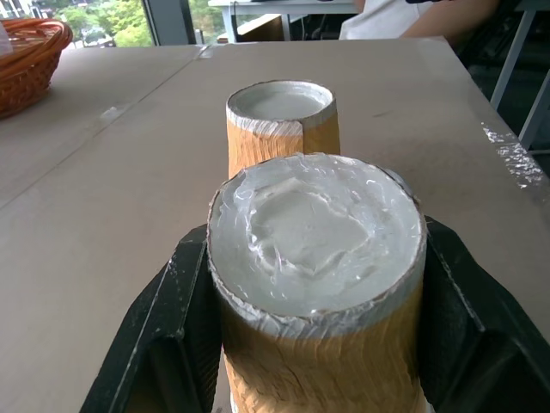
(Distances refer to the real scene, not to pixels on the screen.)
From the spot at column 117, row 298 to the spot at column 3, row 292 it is 7.3 cm.
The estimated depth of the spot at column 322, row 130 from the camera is 15.1 cm.
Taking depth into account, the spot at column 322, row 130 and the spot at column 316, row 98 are 2.5 cm apart.
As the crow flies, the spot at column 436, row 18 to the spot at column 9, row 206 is 71.0 cm.
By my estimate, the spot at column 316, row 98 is 16.6 cm from the camera.
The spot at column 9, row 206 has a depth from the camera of 26.3 cm.
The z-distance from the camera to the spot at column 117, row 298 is 18.2 cm.
